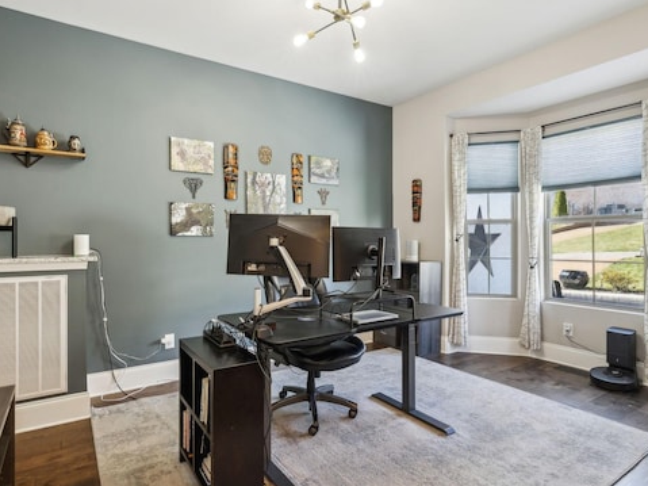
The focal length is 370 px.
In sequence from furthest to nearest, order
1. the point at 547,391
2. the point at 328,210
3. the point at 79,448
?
1. the point at 328,210
2. the point at 547,391
3. the point at 79,448

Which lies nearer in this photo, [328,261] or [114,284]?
[328,261]

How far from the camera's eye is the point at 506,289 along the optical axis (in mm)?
4423

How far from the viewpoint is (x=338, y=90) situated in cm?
437

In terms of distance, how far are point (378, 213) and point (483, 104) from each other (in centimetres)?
166

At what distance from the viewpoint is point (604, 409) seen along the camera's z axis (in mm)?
2937

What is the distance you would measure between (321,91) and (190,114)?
1.62 metres

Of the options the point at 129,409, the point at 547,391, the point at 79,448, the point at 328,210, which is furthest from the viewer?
the point at 328,210

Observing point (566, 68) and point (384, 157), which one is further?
point (384, 157)

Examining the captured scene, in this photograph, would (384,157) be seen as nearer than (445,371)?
No

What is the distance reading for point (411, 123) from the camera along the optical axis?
475 centimetres

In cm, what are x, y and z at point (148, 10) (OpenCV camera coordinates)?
(-132, -174, 271)

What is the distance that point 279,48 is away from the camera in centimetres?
334

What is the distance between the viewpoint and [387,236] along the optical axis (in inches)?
96.3

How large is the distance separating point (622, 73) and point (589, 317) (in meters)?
2.20

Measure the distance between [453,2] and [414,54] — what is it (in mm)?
790

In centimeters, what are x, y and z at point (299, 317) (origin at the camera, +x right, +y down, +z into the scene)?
(-16, 47, 235)

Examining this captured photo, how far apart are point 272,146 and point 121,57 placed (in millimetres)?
1561

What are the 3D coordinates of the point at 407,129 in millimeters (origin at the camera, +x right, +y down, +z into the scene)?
(1036, -1430, 4809)

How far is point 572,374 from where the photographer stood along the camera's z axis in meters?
3.69

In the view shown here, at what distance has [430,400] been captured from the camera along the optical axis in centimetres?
299

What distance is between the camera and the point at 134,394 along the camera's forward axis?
2.93 meters

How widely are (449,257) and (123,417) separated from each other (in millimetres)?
3581
